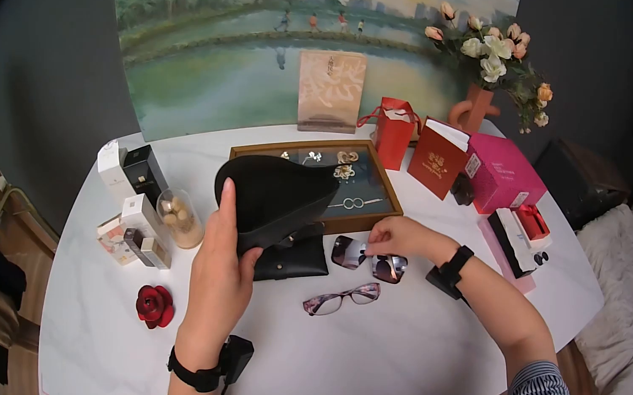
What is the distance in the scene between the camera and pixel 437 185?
58.4cm

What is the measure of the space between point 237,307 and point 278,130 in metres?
0.56

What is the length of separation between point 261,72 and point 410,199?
50.0 centimetres

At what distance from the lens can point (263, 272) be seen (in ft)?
1.37

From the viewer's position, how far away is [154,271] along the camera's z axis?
41.8 cm

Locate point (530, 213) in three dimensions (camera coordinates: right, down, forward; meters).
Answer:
(0.502, 0.025, 0.461)

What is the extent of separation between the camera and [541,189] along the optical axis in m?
0.51

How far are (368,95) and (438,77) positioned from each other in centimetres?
23.0

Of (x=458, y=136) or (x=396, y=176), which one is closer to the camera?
(x=458, y=136)

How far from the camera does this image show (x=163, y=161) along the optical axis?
2.099 feet

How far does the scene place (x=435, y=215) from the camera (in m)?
0.56

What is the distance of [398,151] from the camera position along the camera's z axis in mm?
601

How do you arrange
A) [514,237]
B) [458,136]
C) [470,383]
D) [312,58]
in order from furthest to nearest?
[312,58] → [458,136] → [514,237] → [470,383]

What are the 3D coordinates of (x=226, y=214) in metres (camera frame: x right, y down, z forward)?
(-0.081, 0.014, 0.226)

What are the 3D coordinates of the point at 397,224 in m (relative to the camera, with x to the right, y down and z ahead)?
(0.131, 0.042, 0.408)

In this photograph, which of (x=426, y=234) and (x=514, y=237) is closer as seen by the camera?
(x=426, y=234)

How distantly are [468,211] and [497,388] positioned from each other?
42.1 cm

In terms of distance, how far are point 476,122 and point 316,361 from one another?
0.74m

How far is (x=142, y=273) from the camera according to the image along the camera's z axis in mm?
405

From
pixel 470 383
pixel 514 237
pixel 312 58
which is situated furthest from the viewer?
pixel 312 58

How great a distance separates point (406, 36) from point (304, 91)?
0.32 m

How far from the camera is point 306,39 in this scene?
0.59 meters

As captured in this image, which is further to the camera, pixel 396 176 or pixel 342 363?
pixel 396 176
